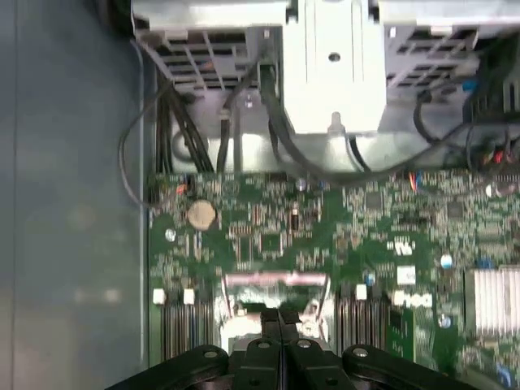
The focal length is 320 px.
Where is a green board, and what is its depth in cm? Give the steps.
Pixel: (394, 249)
Opposite edges: (149, 277), (467, 277)
Size in the image = 467 - 149 = 318 px
Real size ≈ 22.7 cm
Depth = focal length * real size / size in the image = 320 * 22.7 / 318 = 22.8 cm
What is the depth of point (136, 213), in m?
0.219
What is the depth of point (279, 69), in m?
0.160
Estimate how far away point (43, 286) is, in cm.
12.6
